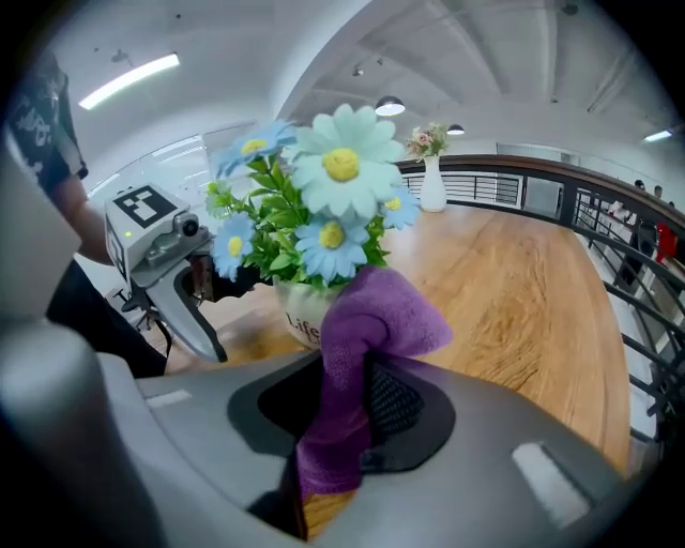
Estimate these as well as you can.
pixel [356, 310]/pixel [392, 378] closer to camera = pixel [392, 378]
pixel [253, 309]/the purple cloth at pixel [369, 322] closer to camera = purple cloth at pixel [369, 322]
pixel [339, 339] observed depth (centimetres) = 9.5
